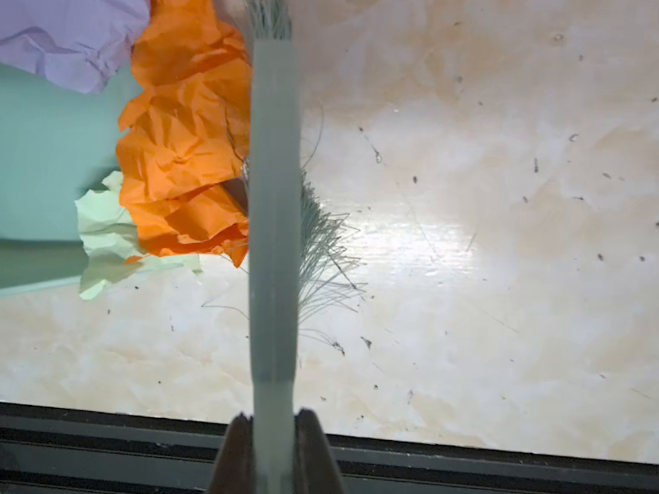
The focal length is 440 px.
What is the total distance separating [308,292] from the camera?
0.218 meters

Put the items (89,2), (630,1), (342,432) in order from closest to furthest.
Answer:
(89,2), (630,1), (342,432)

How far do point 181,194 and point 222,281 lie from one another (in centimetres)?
5.5

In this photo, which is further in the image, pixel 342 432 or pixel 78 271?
pixel 342 432

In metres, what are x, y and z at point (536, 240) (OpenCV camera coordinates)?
(0.091, -0.004, 0.211)

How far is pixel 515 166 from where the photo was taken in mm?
197

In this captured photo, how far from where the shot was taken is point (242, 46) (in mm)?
167

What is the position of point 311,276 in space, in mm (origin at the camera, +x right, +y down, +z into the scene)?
(-11, 12, 215)

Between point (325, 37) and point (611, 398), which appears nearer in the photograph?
point (325, 37)

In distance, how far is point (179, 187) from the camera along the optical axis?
17.2cm

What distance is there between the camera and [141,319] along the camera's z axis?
22.2 centimetres

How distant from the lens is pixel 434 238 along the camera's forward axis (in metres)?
0.209

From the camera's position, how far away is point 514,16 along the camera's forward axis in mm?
173

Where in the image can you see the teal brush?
(275, 155)

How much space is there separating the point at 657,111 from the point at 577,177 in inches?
1.45

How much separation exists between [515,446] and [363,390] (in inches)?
3.34

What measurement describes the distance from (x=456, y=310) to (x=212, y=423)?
143 millimetres

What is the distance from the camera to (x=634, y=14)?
17.5cm
